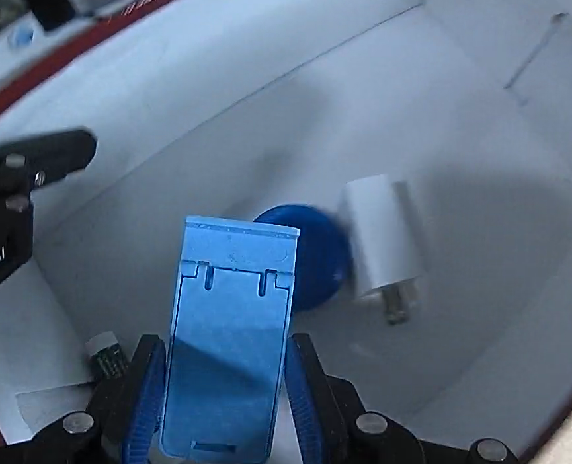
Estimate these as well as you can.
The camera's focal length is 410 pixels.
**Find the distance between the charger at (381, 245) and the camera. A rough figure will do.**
It's roughly 0.16 meters from the lens.

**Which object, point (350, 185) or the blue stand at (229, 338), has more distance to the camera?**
The more distant is point (350, 185).

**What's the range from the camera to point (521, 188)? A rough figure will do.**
It's 0.21 meters away.

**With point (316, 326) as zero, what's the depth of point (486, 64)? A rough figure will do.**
About 0.05 meters.

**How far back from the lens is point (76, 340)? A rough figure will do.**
The depth is 0.18 meters.

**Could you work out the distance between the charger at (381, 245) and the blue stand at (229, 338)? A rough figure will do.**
0.08 meters

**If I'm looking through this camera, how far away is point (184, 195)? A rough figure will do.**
The depth is 0.20 meters.

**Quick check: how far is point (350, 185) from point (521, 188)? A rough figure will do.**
Estimated: 0.12 meters.

